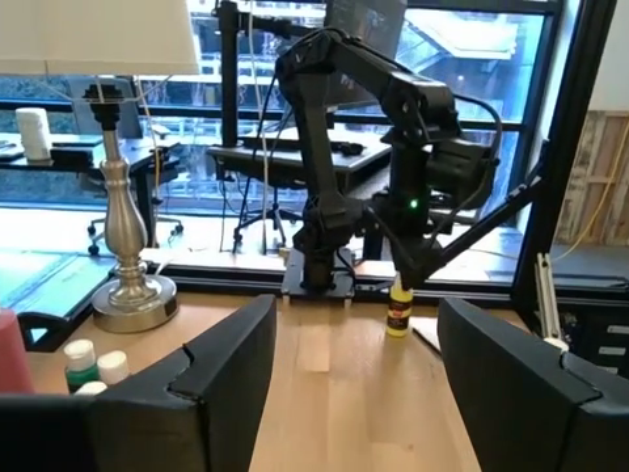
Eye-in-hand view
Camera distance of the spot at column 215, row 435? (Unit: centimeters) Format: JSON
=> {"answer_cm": 6.3}
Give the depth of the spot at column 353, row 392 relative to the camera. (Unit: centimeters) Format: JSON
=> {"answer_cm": 53.6}
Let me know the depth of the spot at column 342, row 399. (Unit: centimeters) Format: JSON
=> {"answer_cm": 52.5}
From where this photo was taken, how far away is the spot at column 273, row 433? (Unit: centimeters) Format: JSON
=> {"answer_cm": 47.1}
